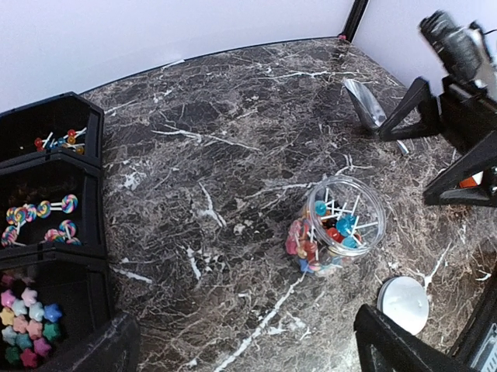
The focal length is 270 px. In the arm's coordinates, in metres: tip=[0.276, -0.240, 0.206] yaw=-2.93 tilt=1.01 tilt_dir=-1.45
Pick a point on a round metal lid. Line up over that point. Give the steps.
Round metal lid: at (402, 300)
Spot straight below the gripper: (220, 338)
Offset right in the image ≈ 0.232 m
Offset up in the image ≈ 0.028 m
Image right, in the arm's axes = (cos(yaw), sin(yaw)) = (cos(-2.93), sin(-2.93)) = (-0.978, -0.210)
Image up, in the arm's axes = (-sin(yaw), cos(yaw)) = (0.210, -0.978)
Move = offset right × image right + offset up × image up = 0.232 × (-0.978, -0.210) + 0.028 × (0.210, -0.978) = (-0.221, -0.076) m
New position = tip + move = (0.276, -0.240) + (-0.221, -0.076) = (0.055, -0.316) m
Distance to move = √((-0.221)² + (-0.076)²) = 0.234 m
Lined up before the move (within 0.02 m)? 0.234 ≥ 0.02, so no
